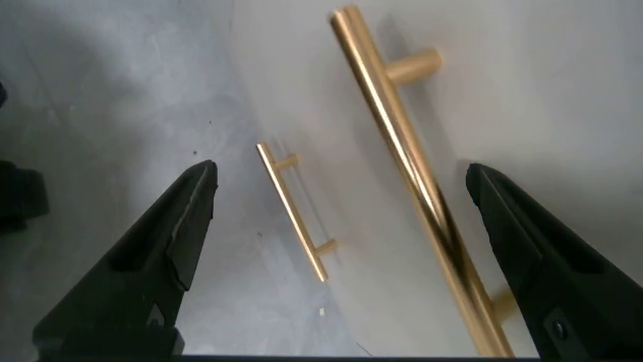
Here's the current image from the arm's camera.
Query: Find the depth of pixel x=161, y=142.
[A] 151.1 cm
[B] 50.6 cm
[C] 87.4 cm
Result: B
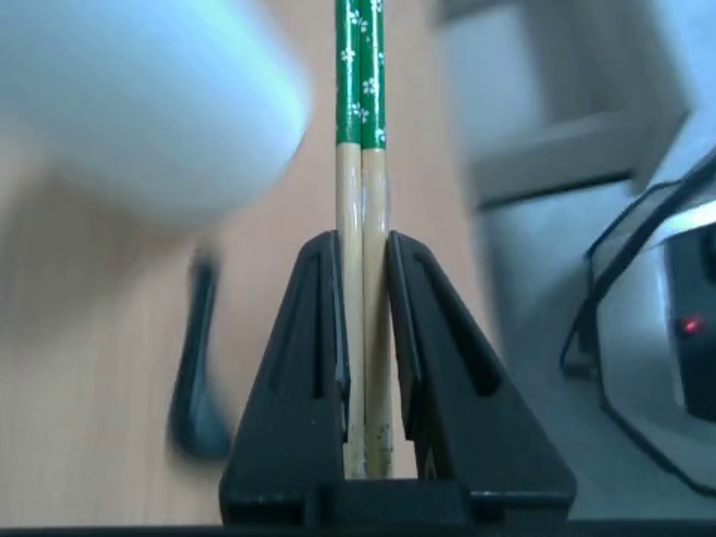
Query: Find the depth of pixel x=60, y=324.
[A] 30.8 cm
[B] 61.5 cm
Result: A
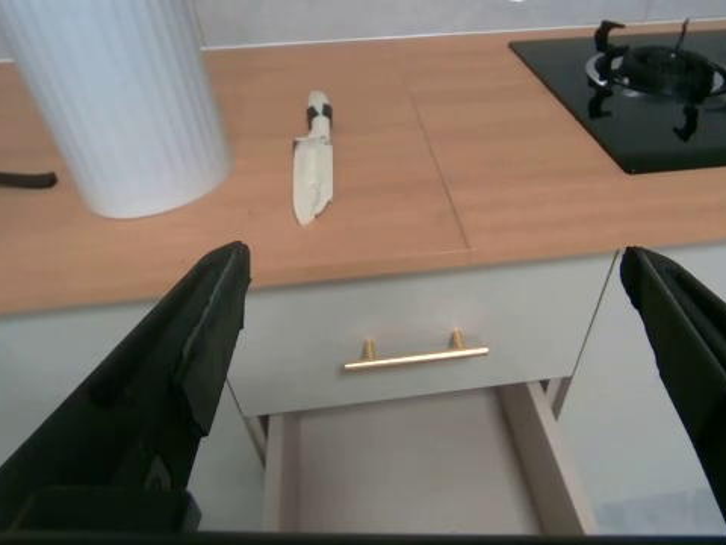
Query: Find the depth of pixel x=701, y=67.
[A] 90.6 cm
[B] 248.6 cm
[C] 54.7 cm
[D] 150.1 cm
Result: C
